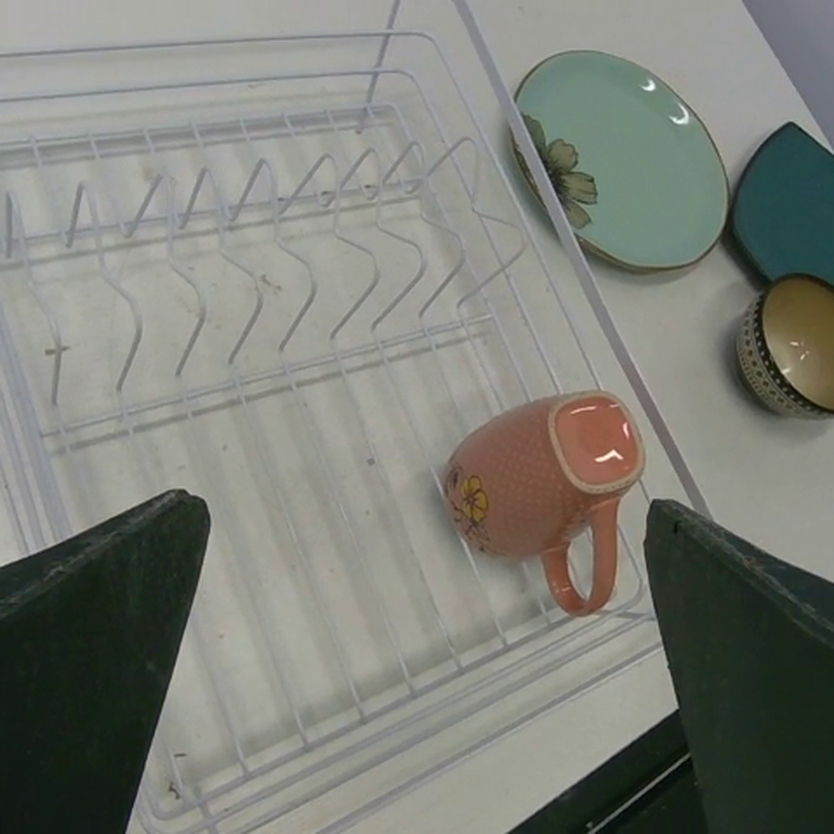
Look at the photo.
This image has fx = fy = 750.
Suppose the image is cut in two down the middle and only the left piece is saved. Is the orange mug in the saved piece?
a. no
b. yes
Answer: a.
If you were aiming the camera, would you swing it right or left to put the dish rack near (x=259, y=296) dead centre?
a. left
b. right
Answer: a.
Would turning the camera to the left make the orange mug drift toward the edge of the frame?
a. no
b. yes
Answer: b.
